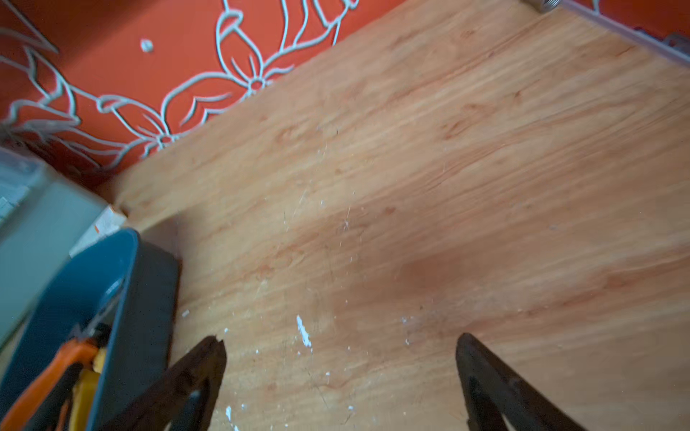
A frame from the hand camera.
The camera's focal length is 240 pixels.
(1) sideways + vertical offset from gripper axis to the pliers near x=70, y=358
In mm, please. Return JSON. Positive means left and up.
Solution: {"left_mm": 281, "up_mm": -154}
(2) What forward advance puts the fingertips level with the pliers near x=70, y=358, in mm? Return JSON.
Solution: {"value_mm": 96}
